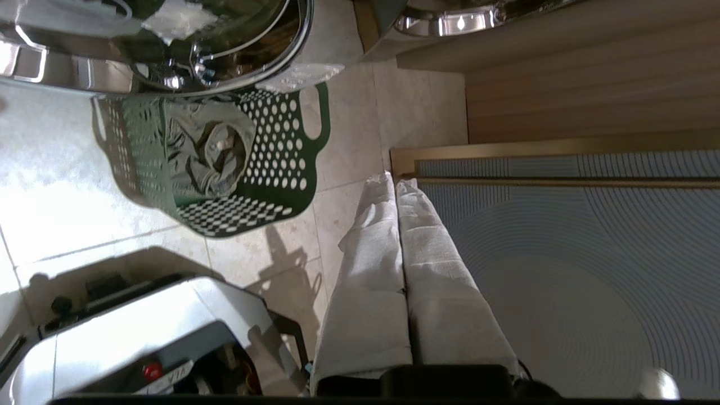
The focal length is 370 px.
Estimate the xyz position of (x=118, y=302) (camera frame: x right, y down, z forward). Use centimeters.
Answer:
(-38.0, 14.7, 57.0)

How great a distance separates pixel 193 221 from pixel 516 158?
0.752 metres

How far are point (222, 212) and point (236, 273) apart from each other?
30.5cm

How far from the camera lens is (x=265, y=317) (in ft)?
2.486

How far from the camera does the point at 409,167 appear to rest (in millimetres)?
1238

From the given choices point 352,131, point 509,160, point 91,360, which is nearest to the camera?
point 91,360

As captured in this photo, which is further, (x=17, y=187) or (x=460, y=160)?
(x=460, y=160)

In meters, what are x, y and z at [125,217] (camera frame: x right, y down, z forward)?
(-0.506, 0.019, 0.782)

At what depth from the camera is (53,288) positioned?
0.703m

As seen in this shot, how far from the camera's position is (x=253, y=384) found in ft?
2.410

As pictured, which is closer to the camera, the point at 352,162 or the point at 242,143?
the point at 242,143

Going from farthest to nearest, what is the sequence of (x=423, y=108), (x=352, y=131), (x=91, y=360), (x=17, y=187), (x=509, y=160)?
(x=423, y=108) > (x=352, y=131) > (x=509, y=160) > (x=17, y=187) > (x=91, y=360)

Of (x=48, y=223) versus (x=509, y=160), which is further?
(x=509, y=160)

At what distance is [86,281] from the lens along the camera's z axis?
0.738m

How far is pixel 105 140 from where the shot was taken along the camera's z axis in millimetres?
751

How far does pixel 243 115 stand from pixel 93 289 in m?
0.445

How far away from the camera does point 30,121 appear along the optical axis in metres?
0.668

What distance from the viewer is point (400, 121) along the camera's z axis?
4.823 ft

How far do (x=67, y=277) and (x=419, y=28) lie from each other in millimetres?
942

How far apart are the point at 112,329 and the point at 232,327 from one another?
0.202m

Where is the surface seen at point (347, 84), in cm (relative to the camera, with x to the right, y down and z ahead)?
(-4.1, -43.0, 125.2)

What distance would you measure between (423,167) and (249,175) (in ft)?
1.923

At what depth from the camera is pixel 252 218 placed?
2.199 ft
